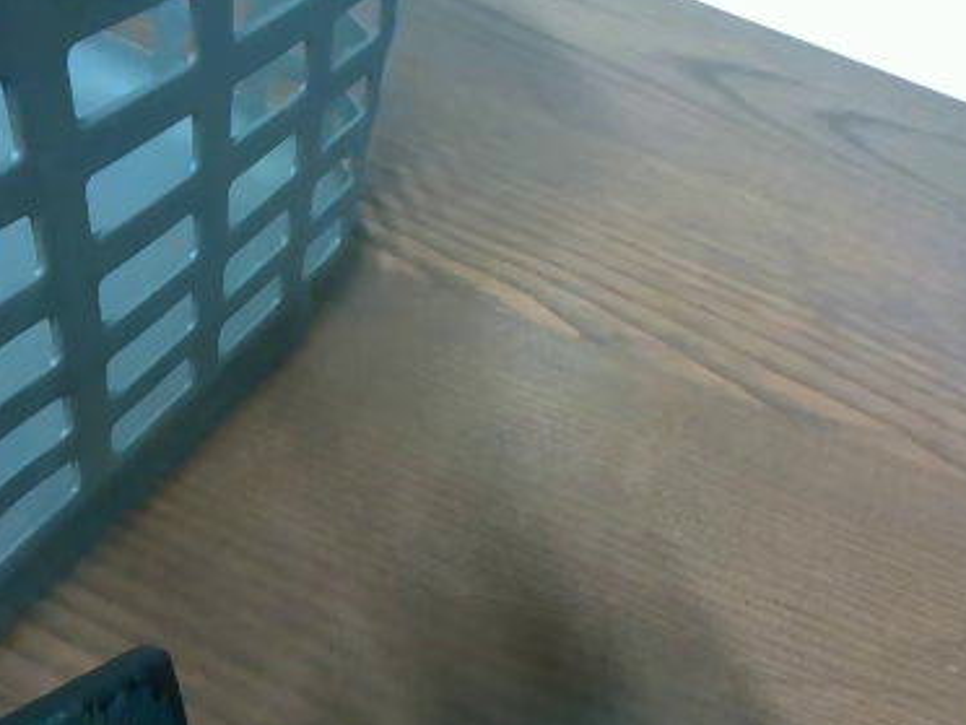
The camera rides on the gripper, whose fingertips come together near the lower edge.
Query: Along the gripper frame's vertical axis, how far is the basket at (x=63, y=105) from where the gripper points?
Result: Up by 2.2 inches.
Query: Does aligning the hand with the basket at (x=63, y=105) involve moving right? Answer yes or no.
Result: No.
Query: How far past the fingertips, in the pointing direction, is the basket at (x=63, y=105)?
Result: About 2.1 inches.
